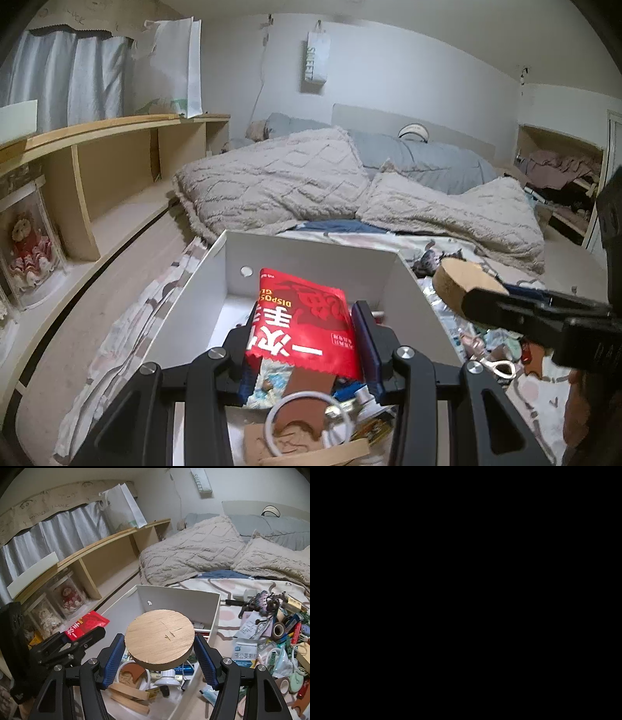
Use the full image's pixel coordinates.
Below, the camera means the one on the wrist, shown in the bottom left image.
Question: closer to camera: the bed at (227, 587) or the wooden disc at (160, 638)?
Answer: The wooden disc.

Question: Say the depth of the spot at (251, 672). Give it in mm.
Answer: Around 56 millimetres.

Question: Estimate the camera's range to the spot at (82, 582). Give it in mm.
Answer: Around 622 millimetres.

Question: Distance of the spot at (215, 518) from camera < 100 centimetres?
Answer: Yes.

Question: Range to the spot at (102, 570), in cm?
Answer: Around 87.1 centimetres.

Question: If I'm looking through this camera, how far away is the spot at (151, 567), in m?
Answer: Around 0.614 metres.

